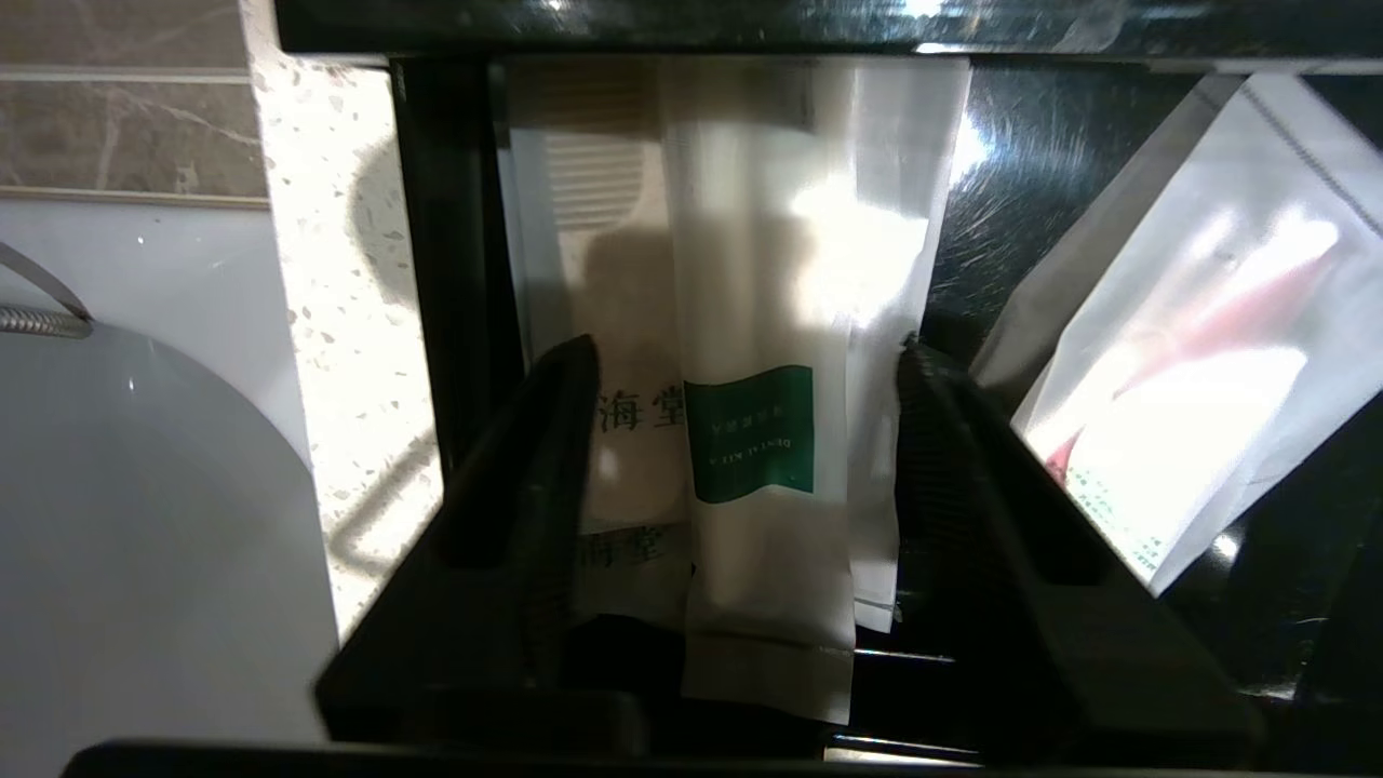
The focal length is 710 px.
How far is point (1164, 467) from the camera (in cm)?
13.8
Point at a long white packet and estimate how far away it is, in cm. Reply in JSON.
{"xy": [1217, 365], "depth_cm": 13.2}
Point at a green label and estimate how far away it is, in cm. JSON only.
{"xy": [751, 433], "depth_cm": 9.1}
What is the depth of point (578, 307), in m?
0.098
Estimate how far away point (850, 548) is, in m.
0.107
